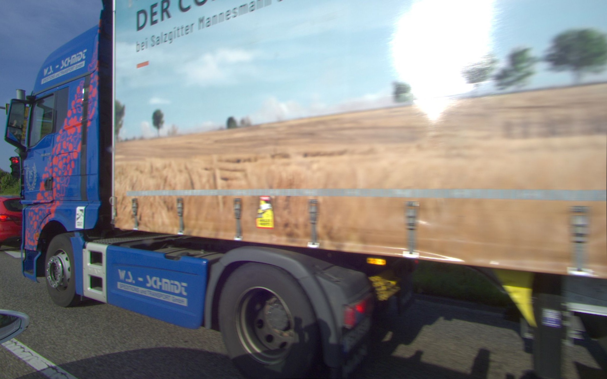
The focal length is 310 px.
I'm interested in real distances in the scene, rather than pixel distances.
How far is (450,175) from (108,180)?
158 inches

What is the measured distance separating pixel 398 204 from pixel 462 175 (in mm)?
445

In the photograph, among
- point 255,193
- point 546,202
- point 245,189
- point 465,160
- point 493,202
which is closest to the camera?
point 546,202

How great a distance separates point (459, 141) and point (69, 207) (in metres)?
4.54

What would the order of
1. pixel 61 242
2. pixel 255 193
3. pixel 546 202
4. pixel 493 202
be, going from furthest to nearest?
1. pixel 61 242
2. pixel 255 193
3. pixel 493 202
4. pixel 546 202

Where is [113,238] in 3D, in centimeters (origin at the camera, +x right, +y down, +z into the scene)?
(-245, 54, 401)

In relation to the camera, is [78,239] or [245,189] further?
[78,239]

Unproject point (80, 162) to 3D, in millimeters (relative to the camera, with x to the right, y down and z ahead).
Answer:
(-2847, -398, 3960)

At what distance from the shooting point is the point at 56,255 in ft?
14.4

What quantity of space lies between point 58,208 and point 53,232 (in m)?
0.80

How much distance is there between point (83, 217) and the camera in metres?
3.87

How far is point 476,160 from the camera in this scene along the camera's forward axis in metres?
2.06

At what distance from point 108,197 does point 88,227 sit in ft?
1.58

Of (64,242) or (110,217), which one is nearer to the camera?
(110,217)

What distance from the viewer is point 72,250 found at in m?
3.92

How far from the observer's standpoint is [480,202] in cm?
175

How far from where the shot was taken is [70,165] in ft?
13.5

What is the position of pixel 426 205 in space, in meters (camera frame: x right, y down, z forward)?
(0.81, 0.06, 2.04)

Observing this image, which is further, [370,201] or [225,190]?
[225,190]

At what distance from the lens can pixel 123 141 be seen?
3.31m

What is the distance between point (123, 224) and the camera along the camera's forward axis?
130 inches

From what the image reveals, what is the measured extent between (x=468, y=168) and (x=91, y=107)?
4167mm

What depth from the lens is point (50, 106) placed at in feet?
15.2
